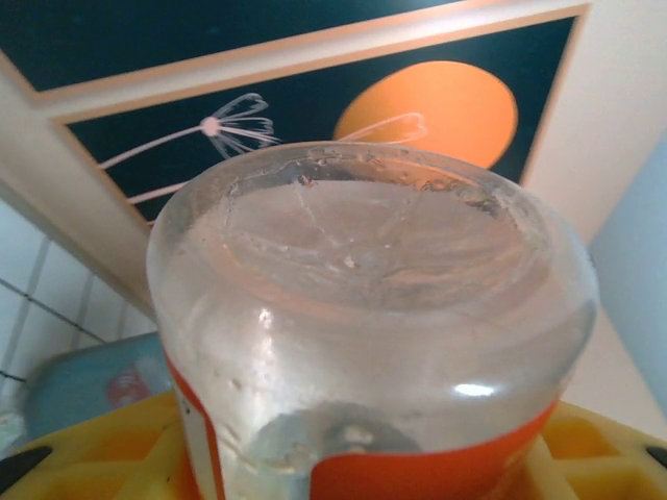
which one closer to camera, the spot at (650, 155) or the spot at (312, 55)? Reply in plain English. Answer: Pretty sure it's the spot at (312, 55).
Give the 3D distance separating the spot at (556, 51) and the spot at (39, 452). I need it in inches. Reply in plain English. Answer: approx 23.6 inches
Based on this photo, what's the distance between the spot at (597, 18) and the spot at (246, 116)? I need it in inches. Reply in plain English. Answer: My estimate is 17.0 inches.
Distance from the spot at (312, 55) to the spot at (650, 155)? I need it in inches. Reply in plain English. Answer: ~24.4 inches
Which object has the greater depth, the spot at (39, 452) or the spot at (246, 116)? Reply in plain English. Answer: The spot at (246, 116), by depth.
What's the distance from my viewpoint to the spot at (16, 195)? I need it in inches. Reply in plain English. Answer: 21.2 inches, roughly.
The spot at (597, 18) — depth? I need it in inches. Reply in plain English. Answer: 18.8 inches, roughly.
